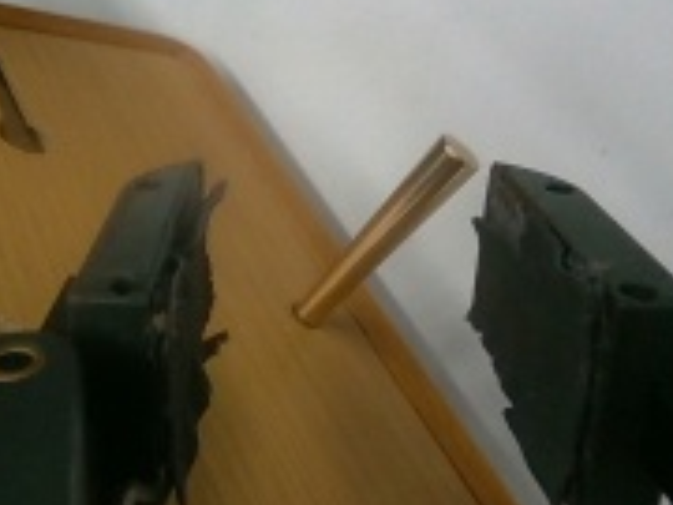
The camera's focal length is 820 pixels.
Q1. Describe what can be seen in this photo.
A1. A smooth metal rod stands up from a wooden board with a rounded corner, and a part of another slim object shows at the left edge. Two dark jaws with torn, ragged padding are in the foreground on either side of the rod. A plain pale surface lies beyond the board.

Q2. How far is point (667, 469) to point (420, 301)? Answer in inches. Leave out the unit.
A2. 3.8

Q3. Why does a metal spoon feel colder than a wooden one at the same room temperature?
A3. Metal conducts heat away from your hand faster than wood does.

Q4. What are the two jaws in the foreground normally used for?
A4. They are used to grip and hold objects.

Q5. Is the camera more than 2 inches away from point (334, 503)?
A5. Yep.

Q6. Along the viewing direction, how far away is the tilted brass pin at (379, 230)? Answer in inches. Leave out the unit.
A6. 5.4

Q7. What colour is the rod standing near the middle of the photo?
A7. It is a shiny gold or brass colour.

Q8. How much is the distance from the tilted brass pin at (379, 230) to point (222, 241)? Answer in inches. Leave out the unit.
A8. 1.4

